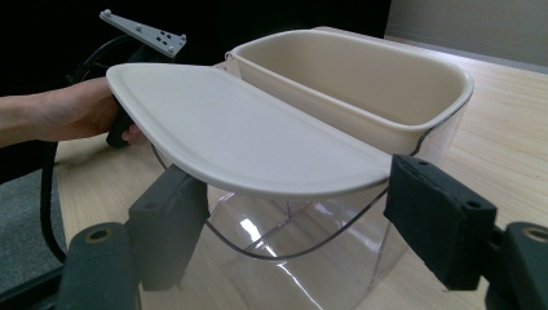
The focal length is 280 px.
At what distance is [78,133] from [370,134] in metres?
0.344

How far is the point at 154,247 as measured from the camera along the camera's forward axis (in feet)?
0.231

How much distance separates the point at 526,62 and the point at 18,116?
1819 mm

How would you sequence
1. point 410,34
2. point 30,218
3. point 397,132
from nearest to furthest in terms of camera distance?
point 397,132, point 30,218, point 410,34

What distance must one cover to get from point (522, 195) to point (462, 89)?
17.8 cm

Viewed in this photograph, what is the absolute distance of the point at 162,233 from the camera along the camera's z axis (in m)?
0.069

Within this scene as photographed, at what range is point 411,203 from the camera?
0.085 metres

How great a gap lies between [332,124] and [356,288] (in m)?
0.127

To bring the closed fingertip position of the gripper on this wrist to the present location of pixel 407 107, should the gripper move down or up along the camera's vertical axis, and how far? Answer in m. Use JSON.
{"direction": "up", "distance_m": 0.038}

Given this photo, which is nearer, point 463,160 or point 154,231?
point 154,231

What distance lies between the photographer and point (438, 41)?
5.132 feet

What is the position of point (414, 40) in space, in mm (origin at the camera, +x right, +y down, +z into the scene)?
(838, -680, 1663)

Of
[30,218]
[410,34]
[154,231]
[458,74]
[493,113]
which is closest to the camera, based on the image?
[154,231]

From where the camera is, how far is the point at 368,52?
197mm

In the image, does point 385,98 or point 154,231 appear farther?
point 385,98

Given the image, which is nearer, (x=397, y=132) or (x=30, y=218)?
(x=397, y=132)

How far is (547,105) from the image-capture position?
0.343 metres

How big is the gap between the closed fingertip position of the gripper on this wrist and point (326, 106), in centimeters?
5.0

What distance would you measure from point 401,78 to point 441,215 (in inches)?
5.34

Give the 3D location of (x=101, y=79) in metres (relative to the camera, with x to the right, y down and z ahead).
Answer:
(-0.183, -0.080, 0.296)

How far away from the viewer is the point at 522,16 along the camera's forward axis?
124.5 cm

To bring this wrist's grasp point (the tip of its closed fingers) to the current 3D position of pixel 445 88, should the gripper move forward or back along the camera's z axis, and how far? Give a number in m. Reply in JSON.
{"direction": "forward", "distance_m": 0.045}

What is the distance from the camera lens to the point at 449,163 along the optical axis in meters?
0.287

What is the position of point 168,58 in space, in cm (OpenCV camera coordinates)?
(-11.2, -10.3, 30.0)

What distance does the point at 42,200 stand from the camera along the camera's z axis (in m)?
0.373

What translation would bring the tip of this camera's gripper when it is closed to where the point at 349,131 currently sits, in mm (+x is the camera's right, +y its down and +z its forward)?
(29, -18, 28)

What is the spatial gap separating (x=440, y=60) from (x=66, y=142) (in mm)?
469
